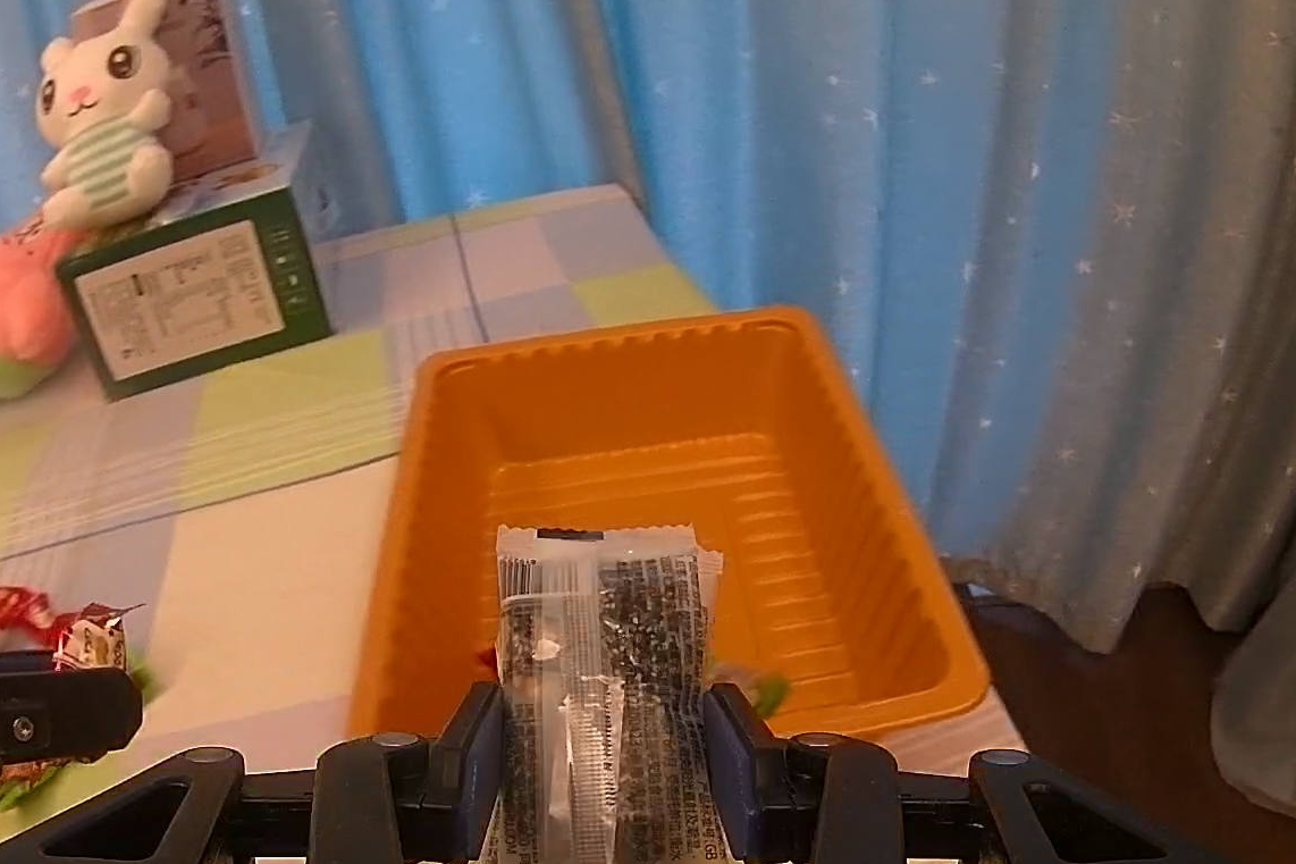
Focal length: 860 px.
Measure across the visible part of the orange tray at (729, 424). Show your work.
True span: about 21.6 cm
Edge pixels: (389, 521), (918, 522)
Span in pixels = sqrt((918 - 389)^2 + (522 - 521)^2) = 529 px
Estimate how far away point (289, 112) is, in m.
0.761
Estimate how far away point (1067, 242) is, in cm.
87.6
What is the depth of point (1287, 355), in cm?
88.7
